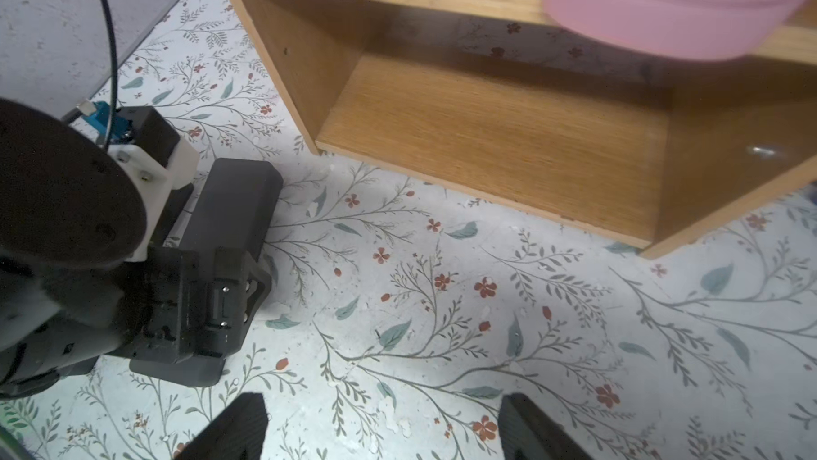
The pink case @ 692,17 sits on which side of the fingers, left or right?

Right

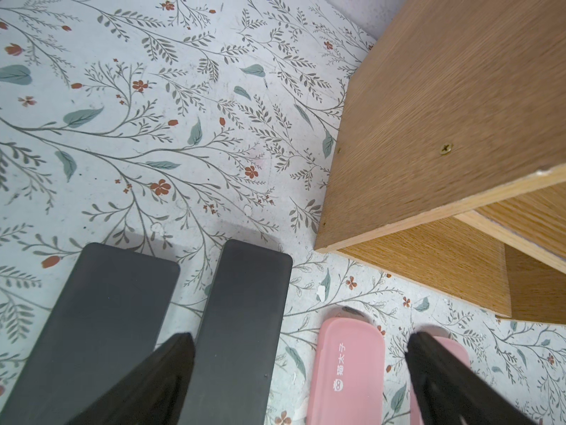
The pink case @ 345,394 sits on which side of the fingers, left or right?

Right

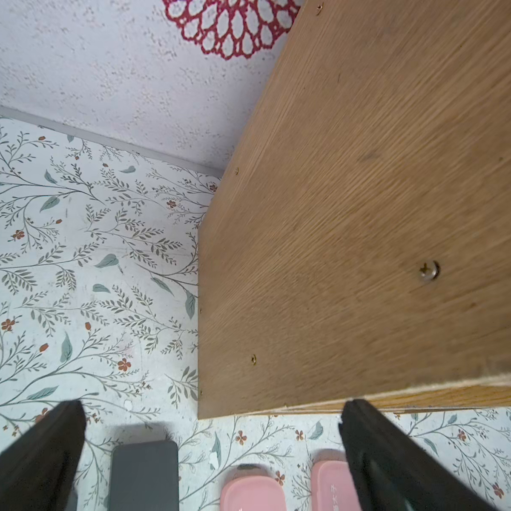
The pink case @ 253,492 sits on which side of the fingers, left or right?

Right

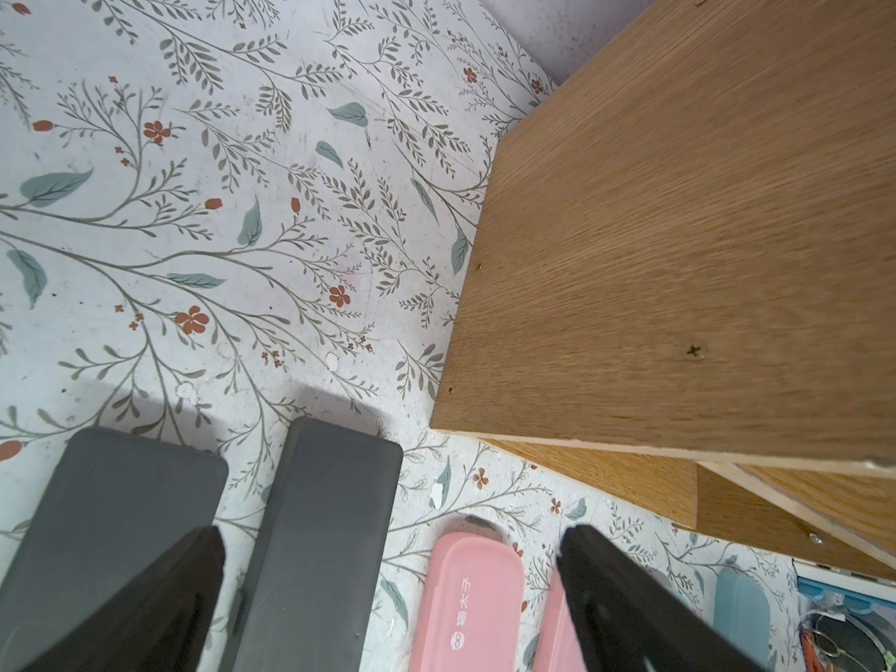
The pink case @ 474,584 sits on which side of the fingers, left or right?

Right

